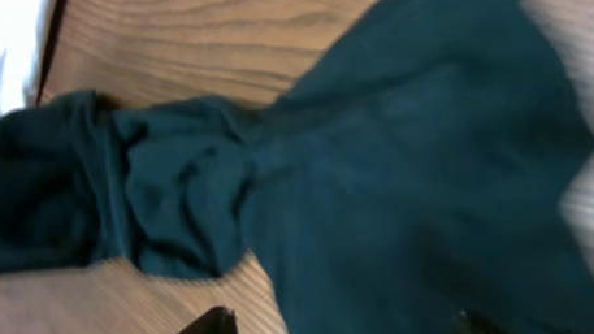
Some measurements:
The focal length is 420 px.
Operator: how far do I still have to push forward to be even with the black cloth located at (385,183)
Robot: Roughly 4.3 in
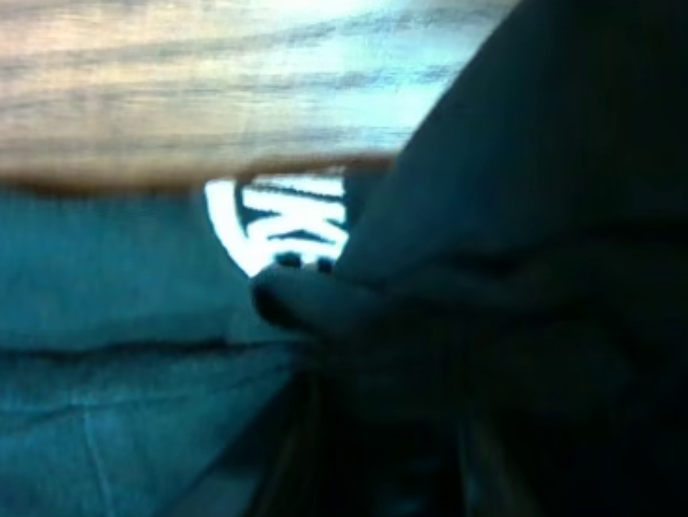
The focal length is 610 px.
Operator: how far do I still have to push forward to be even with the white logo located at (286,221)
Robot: Roughly 0.6 in
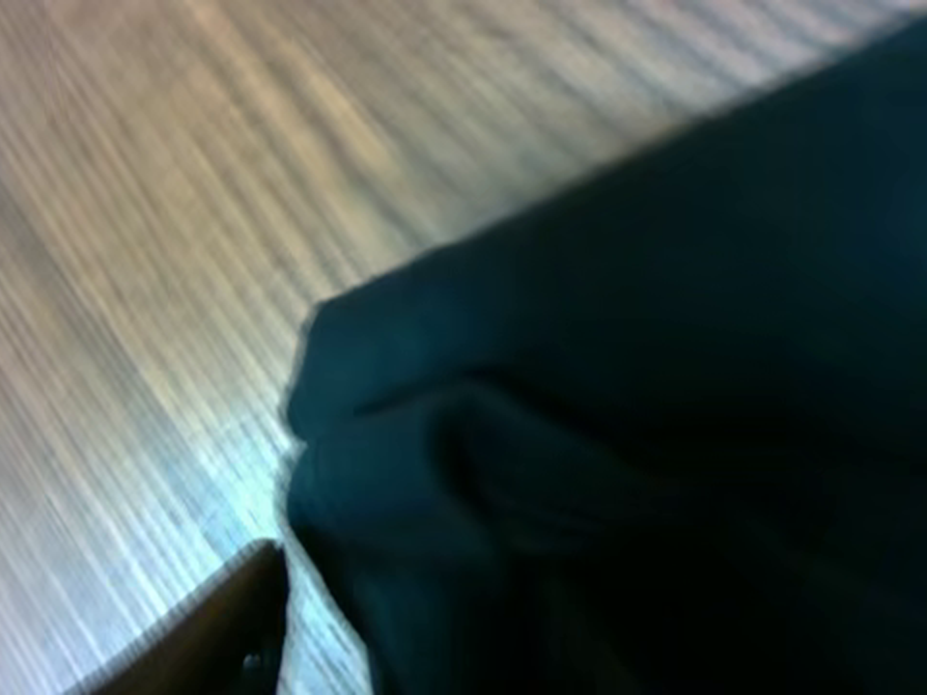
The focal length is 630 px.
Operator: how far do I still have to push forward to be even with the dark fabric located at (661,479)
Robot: Roughly 0.4 in
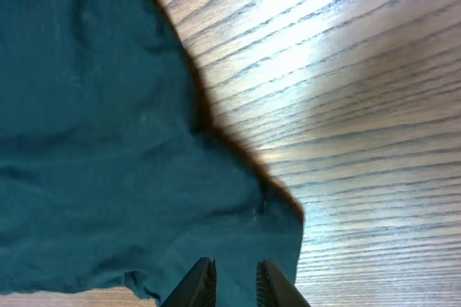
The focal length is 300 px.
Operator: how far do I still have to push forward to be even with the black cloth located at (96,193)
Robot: Roughly 5.9 in
